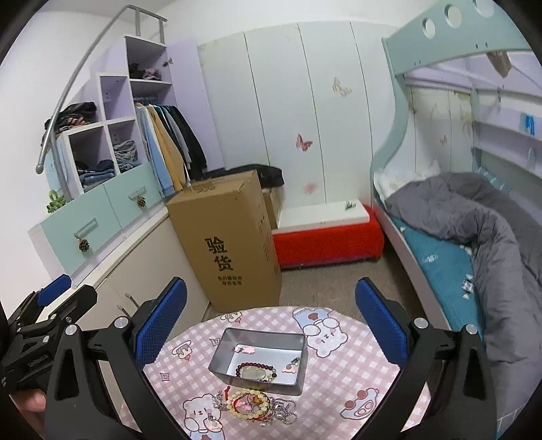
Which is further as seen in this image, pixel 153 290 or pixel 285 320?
pixel 153 290

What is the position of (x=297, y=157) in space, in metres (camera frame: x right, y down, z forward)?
(0.196, -0.463, 1.482)

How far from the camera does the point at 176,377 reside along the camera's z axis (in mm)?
298

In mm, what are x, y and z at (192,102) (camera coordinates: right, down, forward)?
(-566, -866, 1277)

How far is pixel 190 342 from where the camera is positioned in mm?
380

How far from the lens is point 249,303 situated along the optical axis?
1.231 m

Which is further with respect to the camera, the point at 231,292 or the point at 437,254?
the point at 231,292

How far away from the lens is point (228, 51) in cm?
113.7

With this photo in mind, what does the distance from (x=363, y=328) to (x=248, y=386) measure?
23.2cm

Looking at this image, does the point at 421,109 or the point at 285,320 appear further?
the point at 421,109

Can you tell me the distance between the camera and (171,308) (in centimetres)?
8.8

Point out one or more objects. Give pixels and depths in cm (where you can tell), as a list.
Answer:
- pink checked cloth [338,378]: 25.8 cm
- pale pendant [255,370]: 30.0 cm
- grey quilt [475,216]
- cream bead bracelet [248,401]
- silver metal tin [221,352]: 30.1 cm

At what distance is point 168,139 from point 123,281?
2.724ft

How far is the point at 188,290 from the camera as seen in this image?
3.628 ft

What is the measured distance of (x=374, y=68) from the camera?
1.061 meters

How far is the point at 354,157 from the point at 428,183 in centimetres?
57.9

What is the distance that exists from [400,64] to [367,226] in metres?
1.161

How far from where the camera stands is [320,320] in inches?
14.76
